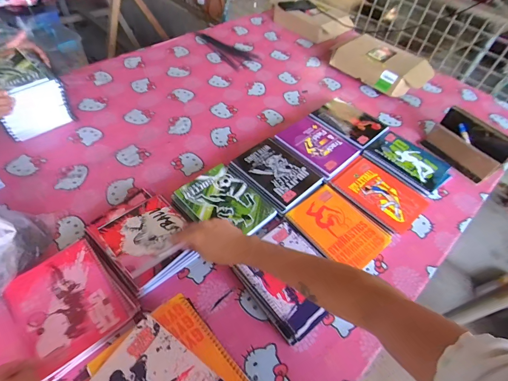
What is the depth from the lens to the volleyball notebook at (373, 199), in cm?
73.6
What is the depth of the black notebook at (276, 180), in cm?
73.9
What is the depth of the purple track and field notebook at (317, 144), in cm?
81.5
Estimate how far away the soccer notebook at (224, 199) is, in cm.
67.0
